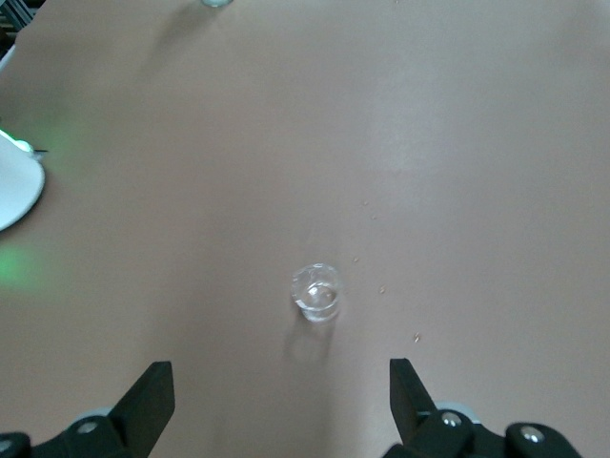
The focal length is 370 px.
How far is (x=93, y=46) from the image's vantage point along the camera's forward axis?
0.719m

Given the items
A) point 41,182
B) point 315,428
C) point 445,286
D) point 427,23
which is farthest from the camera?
point 427,23

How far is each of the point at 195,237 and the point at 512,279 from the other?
1.281 ft

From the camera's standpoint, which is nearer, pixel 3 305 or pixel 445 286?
pixel 445 286

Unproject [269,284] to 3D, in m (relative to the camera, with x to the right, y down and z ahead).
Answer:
(-0.046, 0.065, 0.446)

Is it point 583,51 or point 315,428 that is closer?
point 315,428

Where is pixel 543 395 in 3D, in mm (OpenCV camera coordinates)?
(234, 163, 361)

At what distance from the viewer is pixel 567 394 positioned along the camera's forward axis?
14.14 inches

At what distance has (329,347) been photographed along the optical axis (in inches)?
15.90

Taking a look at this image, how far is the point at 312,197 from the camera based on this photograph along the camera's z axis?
49.8cm

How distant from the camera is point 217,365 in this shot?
0.406 meters

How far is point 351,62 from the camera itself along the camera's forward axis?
0.620 meters

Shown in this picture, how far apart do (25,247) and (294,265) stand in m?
0.381

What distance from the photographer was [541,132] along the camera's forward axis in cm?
51.1

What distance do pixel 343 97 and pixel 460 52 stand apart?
21.6 centimetres

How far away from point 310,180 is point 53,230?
1.210 feet

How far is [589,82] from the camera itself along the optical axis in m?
0.544
